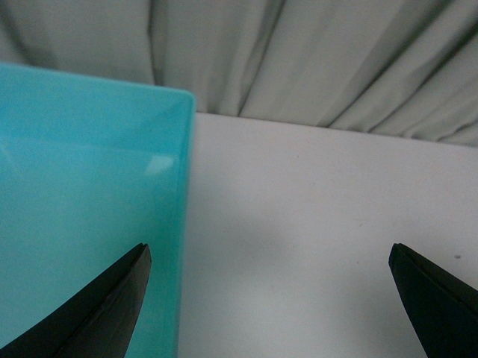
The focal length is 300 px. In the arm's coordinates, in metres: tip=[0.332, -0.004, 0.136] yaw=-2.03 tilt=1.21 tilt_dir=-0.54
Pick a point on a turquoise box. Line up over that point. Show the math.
Turquoise box: pixel (90, 187)
Going straight down, the gripper lands at: (193, 357)
Gap right in the image ≈ -0.136 m
Gap up in the image ≈ 0.164 m
Image right, in the arm's axes = (cos(yaw), sin(yaw)) = (cos(-2.03), sin(-2.03)) = (-0.443, -0.896)
Image up, in the arm's axes = (-sin(yaw), cos(yaw)) = (0.896, -0.443)
Move = gap right × image right + gap up × image up = -0.136 × (-0.443, -0.896) + 0.164 × (0.896, -0.443) = (0.207, 0.049) m
New position = tip + move = (0.332, -0.004) + (0.207, 0.049) = (0.539, 0.045) m
Length of the move = √(0.207² + 0.049²) = 0.213 m
Lined up before moving (within 0.02 m)? 0.213 ≥ 0.02, so no
